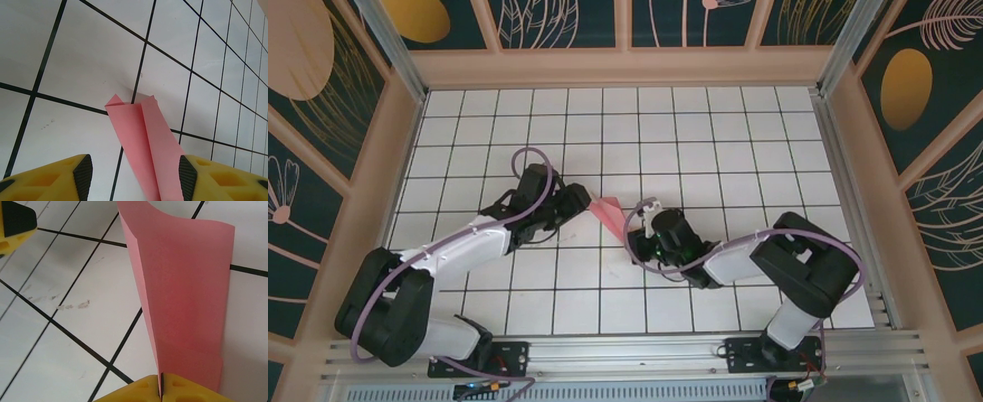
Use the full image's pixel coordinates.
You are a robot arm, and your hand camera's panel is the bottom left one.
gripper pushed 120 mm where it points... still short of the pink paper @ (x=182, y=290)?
nope
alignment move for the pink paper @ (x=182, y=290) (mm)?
16 to the right, 23 up
